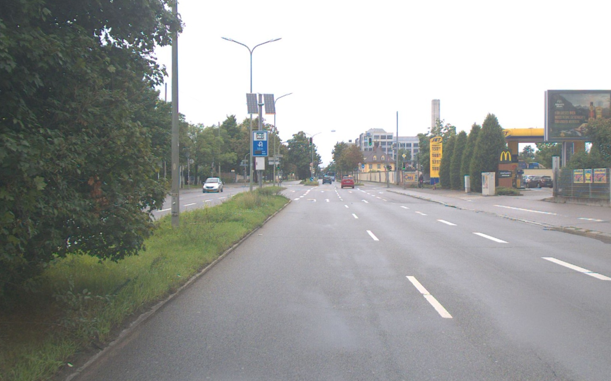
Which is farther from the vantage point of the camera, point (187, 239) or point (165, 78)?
point (187, 239)

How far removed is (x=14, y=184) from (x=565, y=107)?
35561 millimetres

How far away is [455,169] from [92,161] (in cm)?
5930

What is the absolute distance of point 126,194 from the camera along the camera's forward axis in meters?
6.59

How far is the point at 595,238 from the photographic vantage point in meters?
18.3

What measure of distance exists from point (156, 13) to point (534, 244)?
41.0ft

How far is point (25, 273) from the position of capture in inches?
235

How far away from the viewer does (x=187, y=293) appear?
27.5ft

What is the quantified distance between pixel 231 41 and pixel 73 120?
131 ft

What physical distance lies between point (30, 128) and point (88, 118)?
1.82ft

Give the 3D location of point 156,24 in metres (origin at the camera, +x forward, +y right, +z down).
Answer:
(6.21, -1.43, -1.52)

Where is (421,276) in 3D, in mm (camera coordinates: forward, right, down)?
(10297, 1852, 1302)

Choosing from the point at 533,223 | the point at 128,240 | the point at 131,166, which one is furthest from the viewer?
the point at 533,223

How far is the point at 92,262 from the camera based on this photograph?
870 cm

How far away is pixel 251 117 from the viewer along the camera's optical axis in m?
44.2

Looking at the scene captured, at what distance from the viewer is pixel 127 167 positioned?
20.0ft

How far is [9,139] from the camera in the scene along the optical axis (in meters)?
4.07

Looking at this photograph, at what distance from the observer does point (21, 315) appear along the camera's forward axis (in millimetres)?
5668

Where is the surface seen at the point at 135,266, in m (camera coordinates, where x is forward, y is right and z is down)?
(8.13, -2.11, 0.90)

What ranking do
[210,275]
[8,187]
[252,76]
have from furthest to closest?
1. [252,76]
2. [210,275]
3. [8,187]

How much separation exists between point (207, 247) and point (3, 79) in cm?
746

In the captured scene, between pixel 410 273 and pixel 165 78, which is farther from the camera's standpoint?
pixel 410 273

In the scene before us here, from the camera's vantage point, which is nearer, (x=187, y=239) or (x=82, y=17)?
(x=82, y=17)
